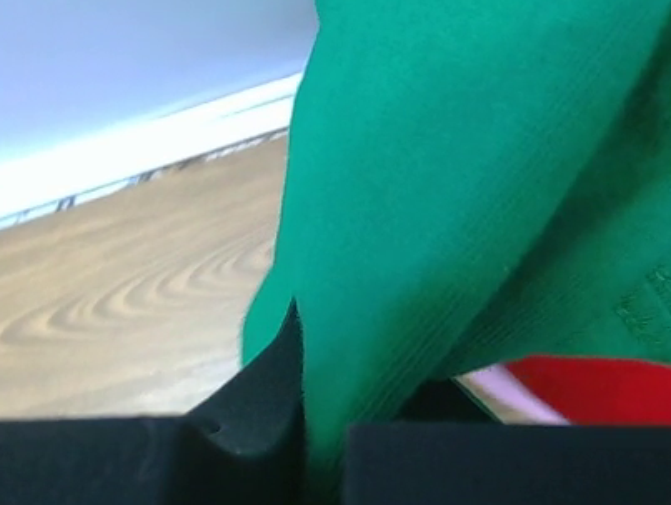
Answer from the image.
How far into the scene is pixel (245, 239), counting from the camera? (in inches) Digits only.
13.9
How far into the scene is pixel (442, 237), counting from the camera? (in inches) Digits only.
3.7
How far into the scene is pixel (560, 140), counting from the camera? (in inches) Digits only.
3.5
How far into the scene is pixel (428, 137), counting from the camera? (in inches) Digits only.
4.0
